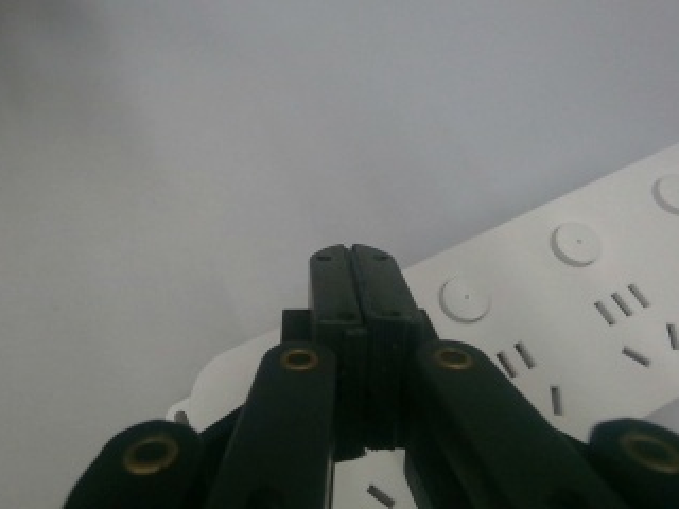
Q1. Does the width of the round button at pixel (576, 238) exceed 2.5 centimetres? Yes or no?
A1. No

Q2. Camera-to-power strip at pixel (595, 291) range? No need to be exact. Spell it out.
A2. Fourteen centimetres

